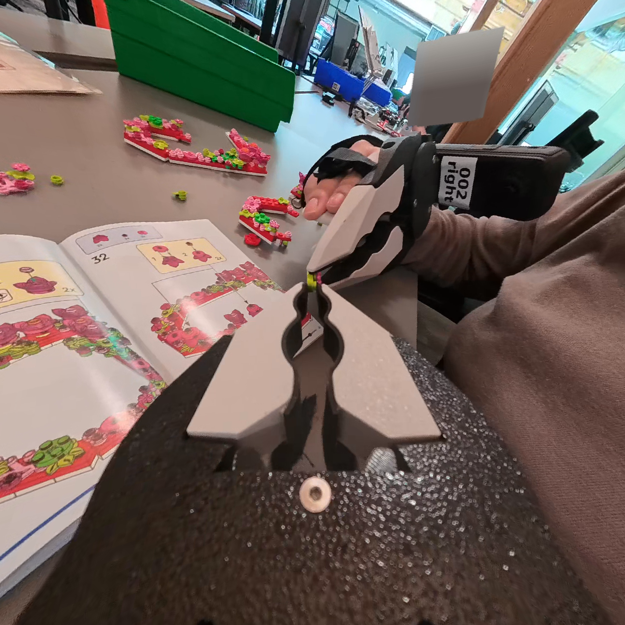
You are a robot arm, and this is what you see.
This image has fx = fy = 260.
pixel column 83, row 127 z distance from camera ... 0.291 m
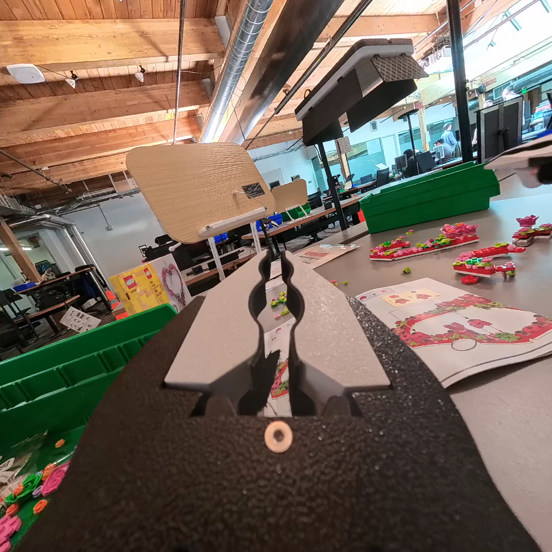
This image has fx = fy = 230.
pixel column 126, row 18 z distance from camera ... 2.615 m
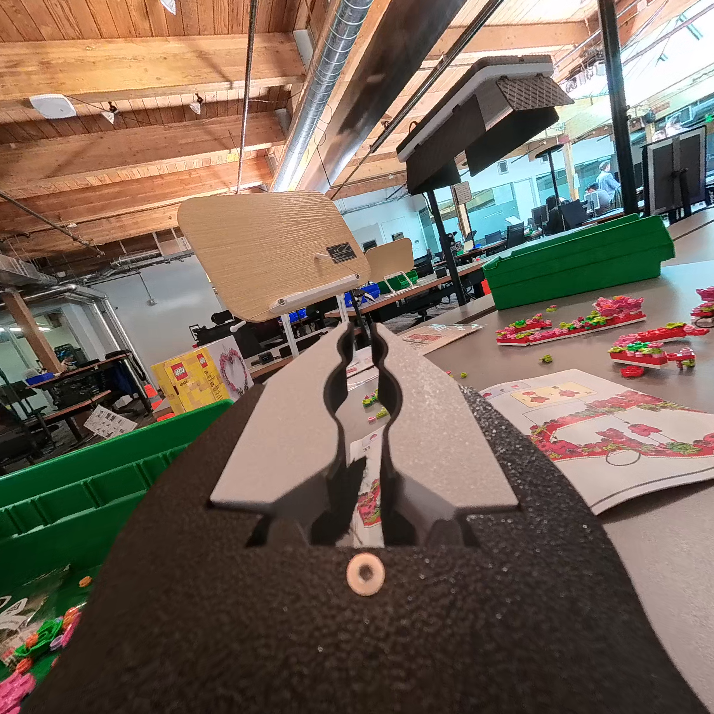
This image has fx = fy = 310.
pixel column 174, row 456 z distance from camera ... 0.265 m
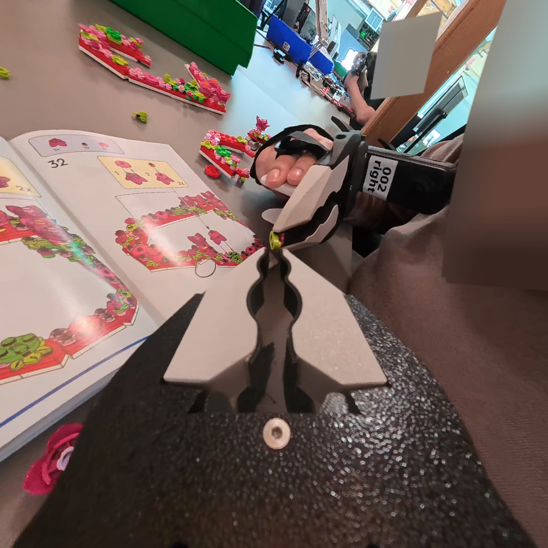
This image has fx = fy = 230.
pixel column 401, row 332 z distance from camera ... 0.198 m
